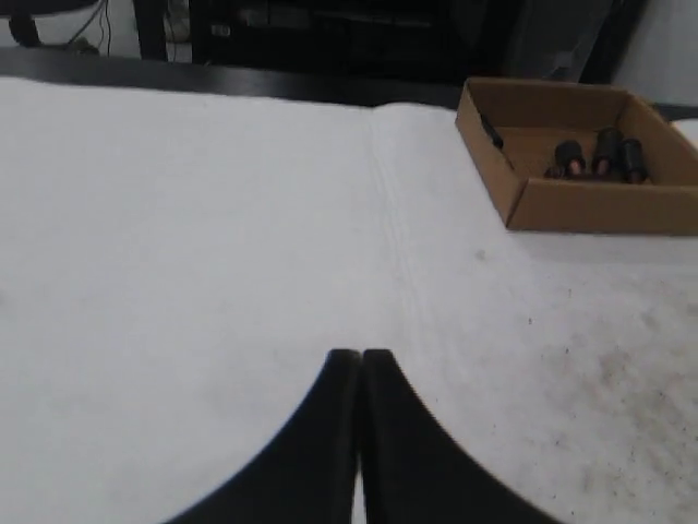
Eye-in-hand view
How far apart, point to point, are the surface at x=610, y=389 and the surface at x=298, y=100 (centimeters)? The Euclidean distance from the surface at x=610, y=389 to the surface at x=298, y=100 measures 34.3cm.
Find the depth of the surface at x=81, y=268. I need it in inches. The camera is separated from the surface at x=81, y=268 by 11.9in.
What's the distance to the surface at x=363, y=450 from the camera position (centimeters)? The camera is separated from the surface at x=363, y=450 by 10.4cm.
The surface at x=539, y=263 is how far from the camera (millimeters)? The surface at x=539, y=263 appears at a camera distance of 354mm.
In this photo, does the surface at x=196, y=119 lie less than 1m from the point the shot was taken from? Yep.
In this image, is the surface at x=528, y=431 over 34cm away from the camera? Nope.
